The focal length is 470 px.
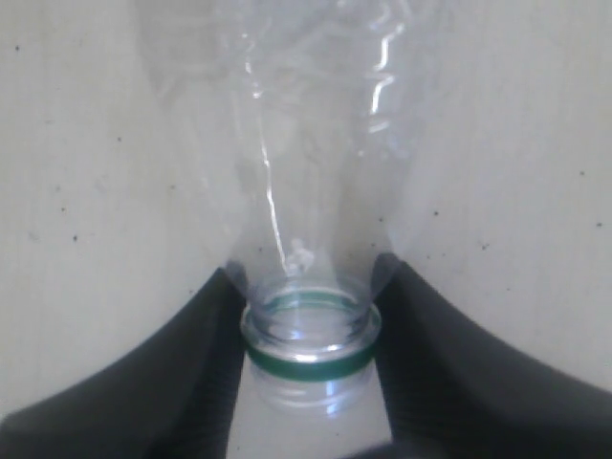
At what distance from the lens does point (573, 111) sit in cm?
11.6

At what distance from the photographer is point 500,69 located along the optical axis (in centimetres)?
11.8

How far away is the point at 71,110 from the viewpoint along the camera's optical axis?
5.63 inches

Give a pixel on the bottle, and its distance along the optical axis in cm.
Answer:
[306, 143], 12.0 cm

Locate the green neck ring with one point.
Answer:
[307, 370]

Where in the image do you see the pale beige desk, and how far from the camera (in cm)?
[77, 191], 14.5 cm

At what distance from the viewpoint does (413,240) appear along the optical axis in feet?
0.404

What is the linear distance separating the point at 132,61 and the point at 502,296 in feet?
0.397

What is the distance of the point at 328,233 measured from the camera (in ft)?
0.405

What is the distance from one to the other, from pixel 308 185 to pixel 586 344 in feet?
0.265

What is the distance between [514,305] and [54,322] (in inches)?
5.37

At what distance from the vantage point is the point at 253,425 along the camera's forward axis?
140 mm

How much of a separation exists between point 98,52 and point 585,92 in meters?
0.132

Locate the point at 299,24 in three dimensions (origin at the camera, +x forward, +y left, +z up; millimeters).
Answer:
(115, 1, 45)

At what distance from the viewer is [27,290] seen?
15.1cm

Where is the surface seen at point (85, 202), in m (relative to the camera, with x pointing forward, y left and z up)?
(0.145, 0.067, 0.002)

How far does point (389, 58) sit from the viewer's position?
0.115 metres
